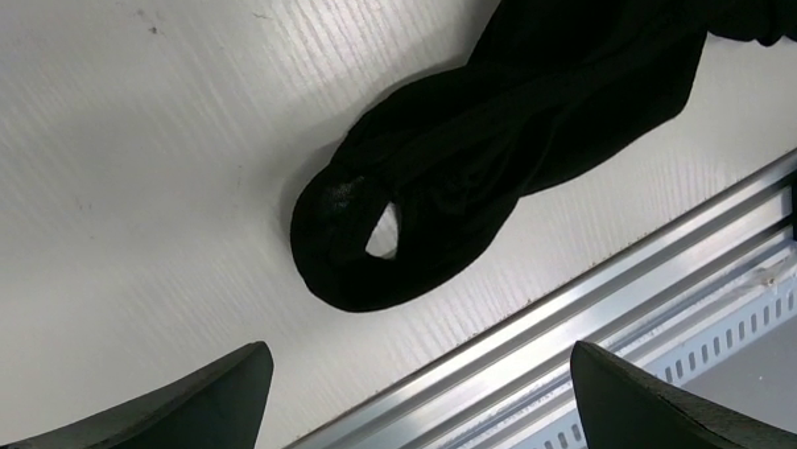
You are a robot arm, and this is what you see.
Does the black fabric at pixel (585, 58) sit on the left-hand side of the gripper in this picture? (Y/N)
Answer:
N
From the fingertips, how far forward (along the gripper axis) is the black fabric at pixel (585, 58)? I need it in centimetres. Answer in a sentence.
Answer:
In the pointing direction, the distance still to close between the jaws and the black fabric at pixel (585, 58) is 11.1 cm.
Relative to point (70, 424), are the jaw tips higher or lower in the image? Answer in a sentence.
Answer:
In the image, the jaw tips appear higher than point (70, 424).
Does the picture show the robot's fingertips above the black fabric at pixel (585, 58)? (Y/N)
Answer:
N.
